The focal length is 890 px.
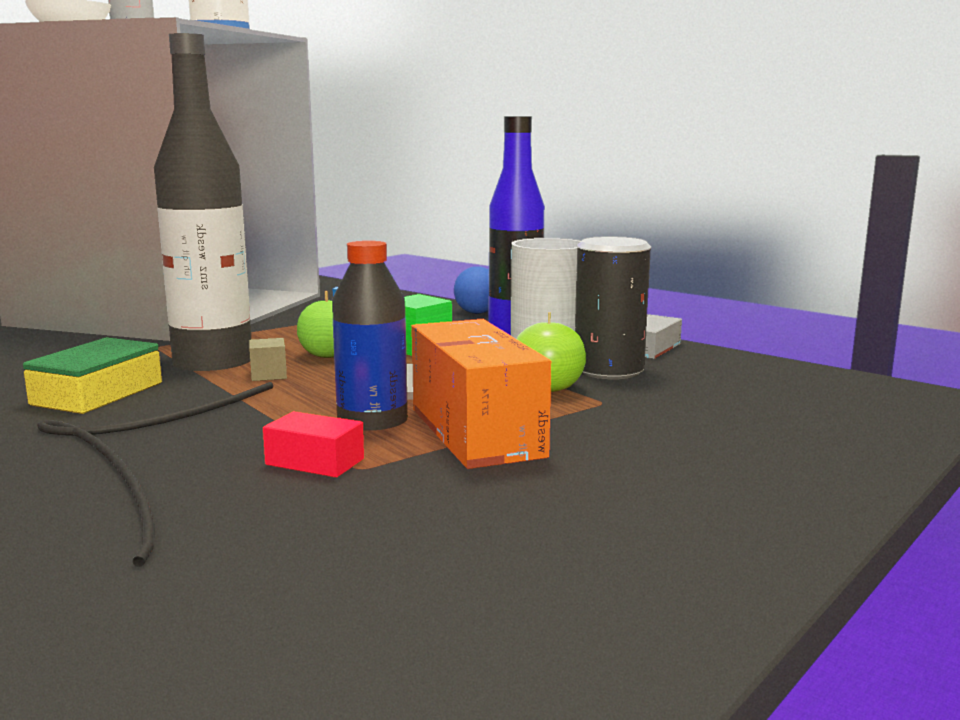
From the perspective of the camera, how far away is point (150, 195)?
91.1cm

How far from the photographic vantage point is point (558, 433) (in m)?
0.679

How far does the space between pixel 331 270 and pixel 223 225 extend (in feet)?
18.683

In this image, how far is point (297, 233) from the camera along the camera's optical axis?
1.159 m

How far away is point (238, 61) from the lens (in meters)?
1.122

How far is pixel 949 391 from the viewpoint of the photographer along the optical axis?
0.781m

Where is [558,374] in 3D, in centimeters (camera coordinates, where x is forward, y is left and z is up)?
(75.0, -6.6, -1.2)

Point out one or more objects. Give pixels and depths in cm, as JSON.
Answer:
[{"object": "bowl", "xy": [67, 9], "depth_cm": 94.5}, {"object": "bottle", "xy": [370, 340], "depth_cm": 66.5}]

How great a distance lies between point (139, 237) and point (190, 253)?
0.152m

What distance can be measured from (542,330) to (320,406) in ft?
0.644

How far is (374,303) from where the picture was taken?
25.95 inches

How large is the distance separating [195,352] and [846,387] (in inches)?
23.36

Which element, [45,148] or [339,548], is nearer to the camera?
[339,548]

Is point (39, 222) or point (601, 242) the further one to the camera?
point (39, 222)

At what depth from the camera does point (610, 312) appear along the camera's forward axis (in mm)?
795

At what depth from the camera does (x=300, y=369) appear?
2.772 feet

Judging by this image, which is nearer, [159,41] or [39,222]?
[159,41]

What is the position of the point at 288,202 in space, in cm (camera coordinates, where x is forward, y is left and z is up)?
(115.1, 24.7, 20.3)
